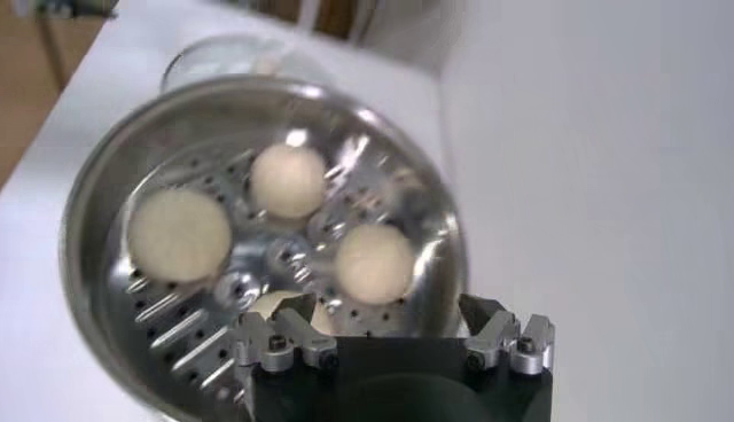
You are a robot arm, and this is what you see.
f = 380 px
which is nearer, the spot at x=139, y=47 or the spot at x=310, y=109
Answer: spot at x=310, y=109
What depth would a depth sensor at the camera report for the spot at x=384, y=396? Report lengths in inches. Digits only.
Answer: 5.1
From the camera's viewpoint, is the spot at x=594, y=356 closer in than the spot at x=118, y=36? True or false?
Answer: true
